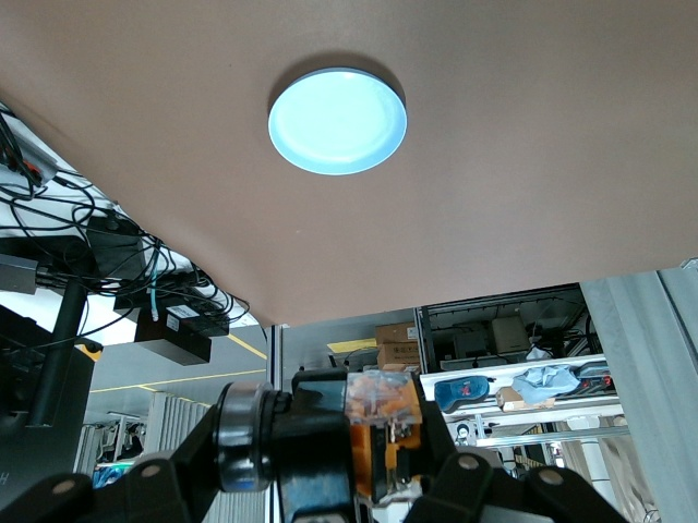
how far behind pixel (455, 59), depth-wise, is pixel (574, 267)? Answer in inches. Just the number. 21.7
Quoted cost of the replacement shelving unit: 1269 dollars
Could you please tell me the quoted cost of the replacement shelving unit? 1269 dollars
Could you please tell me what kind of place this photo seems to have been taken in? It looks like an indoor workshop or lab, with equipment, cables and cluttered shelving.
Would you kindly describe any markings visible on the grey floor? The grey floor has yellow lines marked on it.
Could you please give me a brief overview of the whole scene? A broad, plain brownish surface with a glowing round white shape fills the upper part of the view. Below it are tangled black cables and dark boxes on the left, and shelving with cardboard boxes, a blue cloth and other items on the right. Dark gripper hardware with an orange part is at the bottom edge.
